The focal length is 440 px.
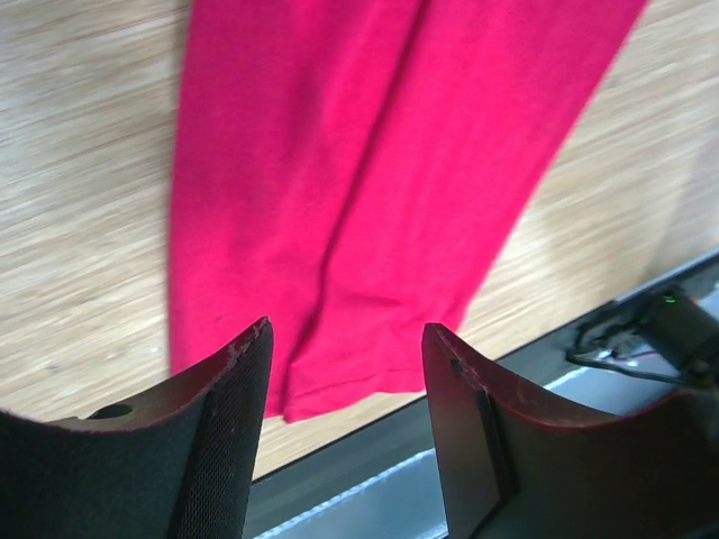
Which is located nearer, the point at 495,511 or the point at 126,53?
the point at 495,511

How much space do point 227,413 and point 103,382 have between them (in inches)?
6.83

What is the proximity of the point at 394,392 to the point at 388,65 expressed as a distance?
0.807ft

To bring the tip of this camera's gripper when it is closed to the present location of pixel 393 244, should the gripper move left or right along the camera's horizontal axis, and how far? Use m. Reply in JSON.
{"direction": "right", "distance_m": 0.022}

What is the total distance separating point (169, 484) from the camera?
0.06 metres

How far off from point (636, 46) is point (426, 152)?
12.6 cm

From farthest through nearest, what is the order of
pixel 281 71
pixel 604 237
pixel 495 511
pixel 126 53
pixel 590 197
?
pixel 604 237, pixel 590 197, pixel 281 71, pixel 126 53, pixel 495 511

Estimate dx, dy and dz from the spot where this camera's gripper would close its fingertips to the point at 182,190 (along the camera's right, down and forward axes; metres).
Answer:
(-0.068, -0.051, 0.027)

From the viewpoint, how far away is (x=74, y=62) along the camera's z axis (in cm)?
13.6

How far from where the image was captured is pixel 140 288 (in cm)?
20.0

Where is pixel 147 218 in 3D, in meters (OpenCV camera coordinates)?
(-0.087, -0.022, 0.179)

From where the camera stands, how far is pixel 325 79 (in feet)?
0.56

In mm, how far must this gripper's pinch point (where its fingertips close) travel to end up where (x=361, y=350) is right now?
151

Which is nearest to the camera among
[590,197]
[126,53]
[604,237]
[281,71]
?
[126,53]

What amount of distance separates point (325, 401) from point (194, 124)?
0.21 meters

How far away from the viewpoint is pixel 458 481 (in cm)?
10.0

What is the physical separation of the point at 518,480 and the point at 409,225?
0.19 m

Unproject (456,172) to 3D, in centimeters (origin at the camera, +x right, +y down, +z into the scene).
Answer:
(5.0, -5.2, 23.2)

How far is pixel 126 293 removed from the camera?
19.8cm

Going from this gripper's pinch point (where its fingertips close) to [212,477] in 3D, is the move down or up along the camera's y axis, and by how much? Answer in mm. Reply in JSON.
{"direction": "down", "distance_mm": 21}

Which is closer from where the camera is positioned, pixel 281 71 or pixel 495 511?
pixel 495 511

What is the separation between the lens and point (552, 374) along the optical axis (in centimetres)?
48.2

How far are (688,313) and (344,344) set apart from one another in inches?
14.21

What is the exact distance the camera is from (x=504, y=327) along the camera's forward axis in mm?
373

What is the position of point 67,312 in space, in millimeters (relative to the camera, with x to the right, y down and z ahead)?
(-129, 18, 192)

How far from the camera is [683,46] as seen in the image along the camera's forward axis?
24.0 cm

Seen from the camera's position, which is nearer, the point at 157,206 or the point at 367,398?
the point at 157,206
